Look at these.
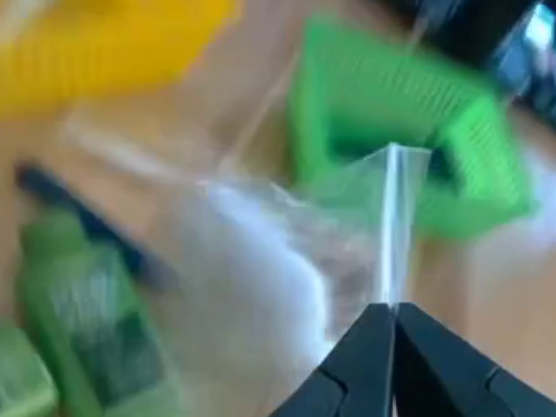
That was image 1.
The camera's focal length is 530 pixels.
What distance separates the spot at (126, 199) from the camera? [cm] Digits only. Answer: 25.6
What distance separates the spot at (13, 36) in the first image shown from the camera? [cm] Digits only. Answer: 21.7
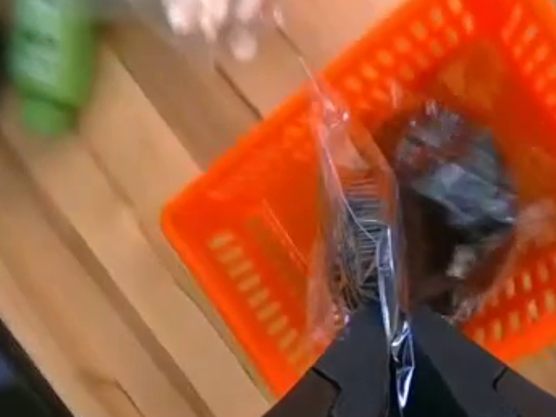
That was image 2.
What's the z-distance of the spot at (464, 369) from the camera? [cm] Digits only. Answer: 7.0
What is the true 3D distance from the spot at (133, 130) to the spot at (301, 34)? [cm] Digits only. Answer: 10.0
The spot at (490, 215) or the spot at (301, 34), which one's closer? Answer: spot at (490, 215)
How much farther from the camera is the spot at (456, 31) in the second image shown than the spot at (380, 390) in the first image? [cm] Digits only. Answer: 10.1
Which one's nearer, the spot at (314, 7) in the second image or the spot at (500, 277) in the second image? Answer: spot at (500, 277) in the second image
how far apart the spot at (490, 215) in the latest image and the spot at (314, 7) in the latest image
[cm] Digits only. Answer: 11.7
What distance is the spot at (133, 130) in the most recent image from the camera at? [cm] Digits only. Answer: 27.3
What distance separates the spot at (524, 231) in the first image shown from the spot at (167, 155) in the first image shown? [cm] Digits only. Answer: 26.7
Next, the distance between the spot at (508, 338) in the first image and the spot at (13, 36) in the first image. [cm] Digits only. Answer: 29.8
